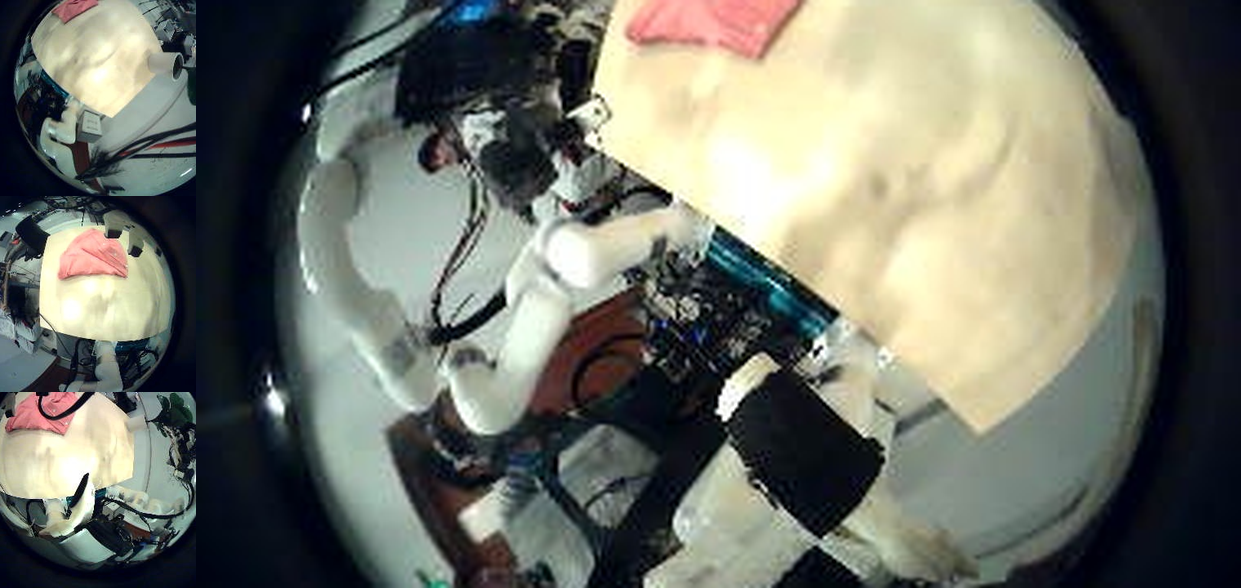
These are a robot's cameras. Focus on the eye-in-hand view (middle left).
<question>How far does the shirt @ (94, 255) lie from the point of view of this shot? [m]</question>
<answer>It's about 0.28 m away.</answer>
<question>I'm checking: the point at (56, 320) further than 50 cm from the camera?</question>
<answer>no</answer>
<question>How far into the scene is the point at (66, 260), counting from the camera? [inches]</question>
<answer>Estimated at 10 in.</answer>
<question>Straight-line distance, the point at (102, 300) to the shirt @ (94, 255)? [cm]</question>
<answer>About 21 cm.</answer>
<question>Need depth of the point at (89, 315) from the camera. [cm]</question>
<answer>Close to 28 cm.</answer>
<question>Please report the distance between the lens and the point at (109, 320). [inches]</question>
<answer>Approximately 11 in.</answer>
